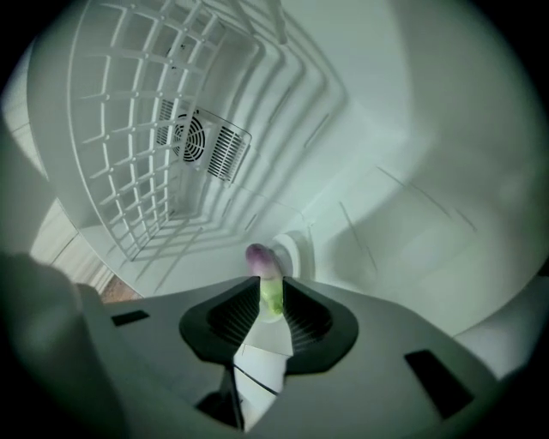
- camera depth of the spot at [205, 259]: 0.248 m
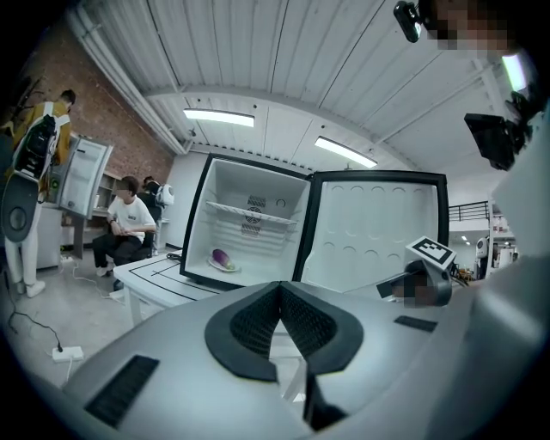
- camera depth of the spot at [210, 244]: 0.578 m
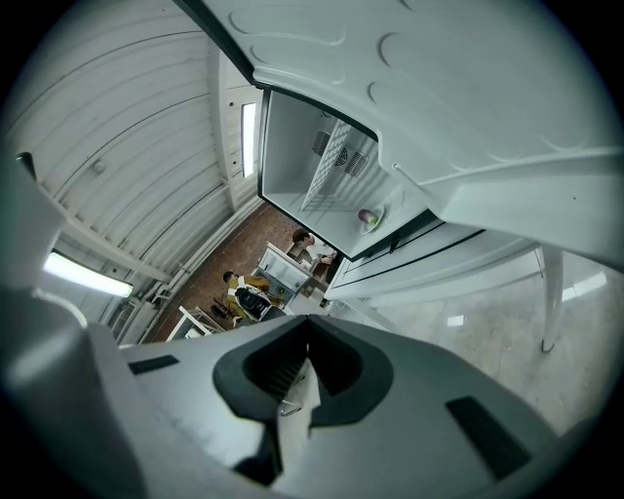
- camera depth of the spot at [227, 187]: 2.349 m
